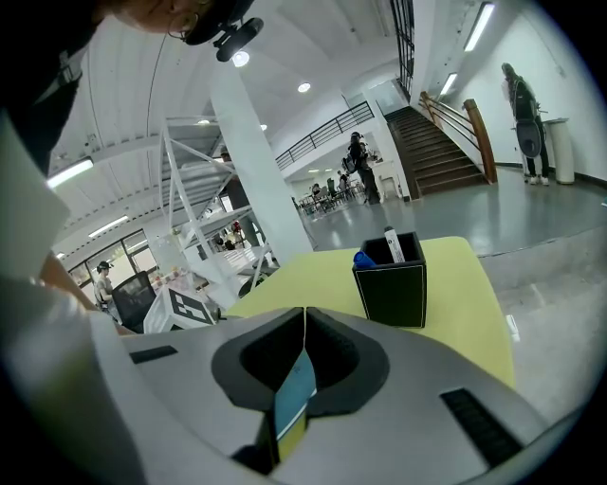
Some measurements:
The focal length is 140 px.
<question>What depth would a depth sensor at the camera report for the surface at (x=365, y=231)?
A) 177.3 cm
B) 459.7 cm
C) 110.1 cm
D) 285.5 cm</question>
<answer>A) 177.3 cm</answer>
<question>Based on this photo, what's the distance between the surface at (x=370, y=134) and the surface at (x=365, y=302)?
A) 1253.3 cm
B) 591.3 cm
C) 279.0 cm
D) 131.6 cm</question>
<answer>B) 591.3 cm</answer>
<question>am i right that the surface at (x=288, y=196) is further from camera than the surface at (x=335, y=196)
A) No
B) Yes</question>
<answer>A) No</answer>
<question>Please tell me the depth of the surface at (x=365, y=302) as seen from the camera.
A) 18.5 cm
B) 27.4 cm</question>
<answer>A) 18.5 cm</answer>
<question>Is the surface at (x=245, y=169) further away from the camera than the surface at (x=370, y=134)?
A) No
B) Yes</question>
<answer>A) No</answer>
